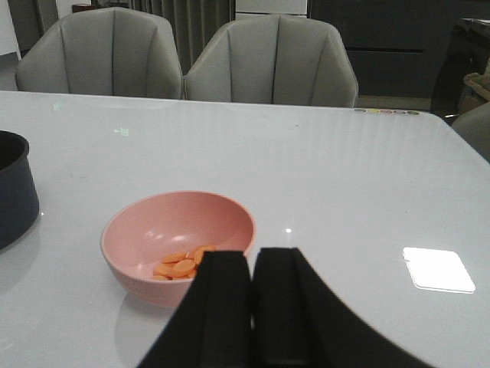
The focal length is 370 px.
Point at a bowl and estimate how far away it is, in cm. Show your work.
Location: (164, 224)
Edges: (118, 280), (230, 198)
Size in the image = sqrt((230 - 118)^2 + (280 - 198)^2) = 139 px
Actual size: about 13.3 cm
Depth = focal length * actual size / size in the image = 370 * 13.3 / 139 = 35.4 cm
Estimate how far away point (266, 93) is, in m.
1.077
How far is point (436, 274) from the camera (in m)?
0.364
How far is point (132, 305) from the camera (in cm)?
32.6
